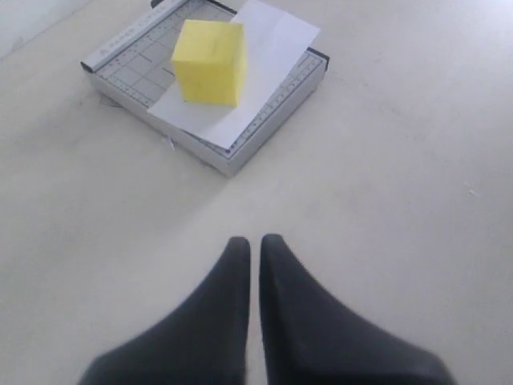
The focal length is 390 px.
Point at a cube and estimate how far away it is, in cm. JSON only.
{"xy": [210, 60], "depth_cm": 35.6}
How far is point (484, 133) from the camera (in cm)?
40.6
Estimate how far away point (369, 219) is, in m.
0.368
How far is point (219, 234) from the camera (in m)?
0.371
